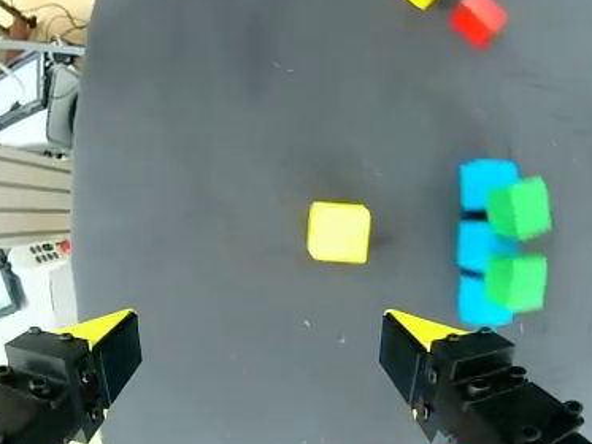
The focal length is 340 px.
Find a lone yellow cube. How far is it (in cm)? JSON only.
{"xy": [340, 230], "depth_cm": 17.9}
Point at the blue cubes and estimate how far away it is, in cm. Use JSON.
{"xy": [483, 244], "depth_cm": 17.9}
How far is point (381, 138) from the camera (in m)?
0.21
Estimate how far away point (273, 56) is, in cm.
21.7
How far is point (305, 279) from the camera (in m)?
0.21
